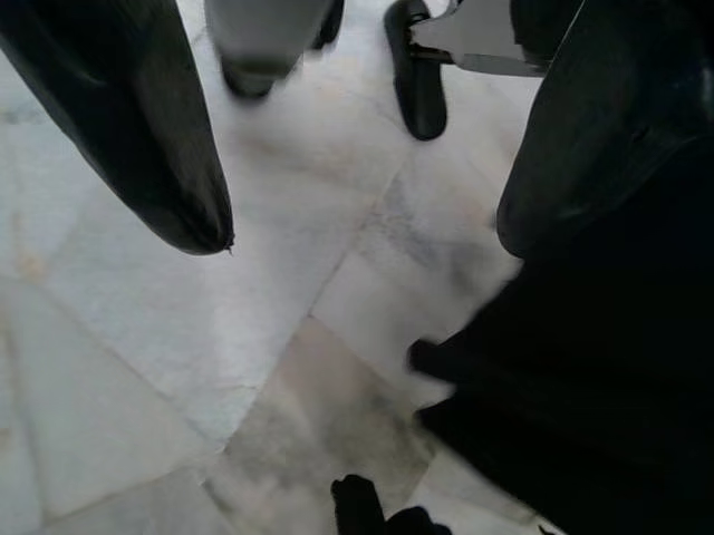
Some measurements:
Q: Is distance camera to the spot at (x=266, y=99) smaller than 0.2 m? True or false?
A: false
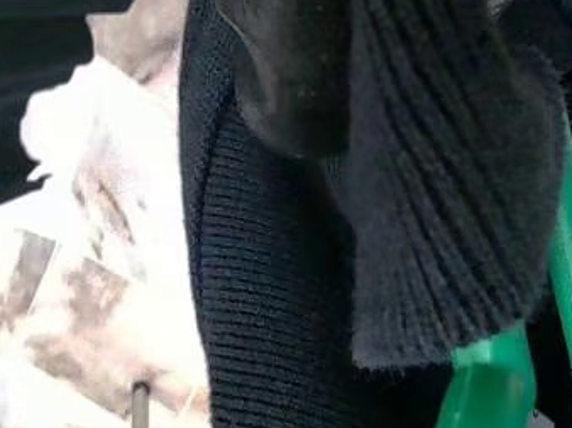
Q: Is distance camera to the spot at (x=4, y=170) smaller than 0.6 m? True or false?
A: false
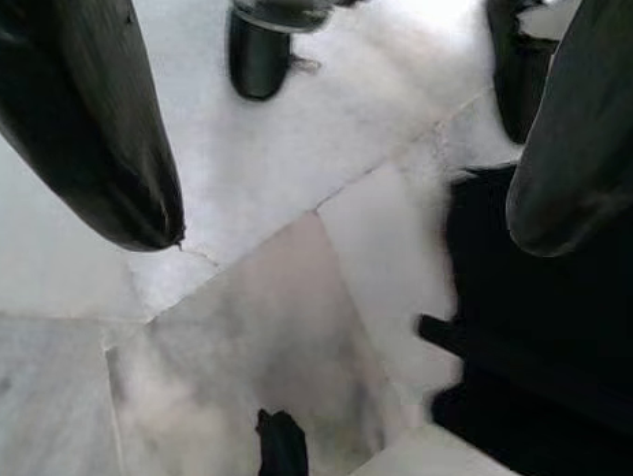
Q: Is distance camera to the spot at (x=346, y=357) smaller than 1.6 m? True or false?
A: true
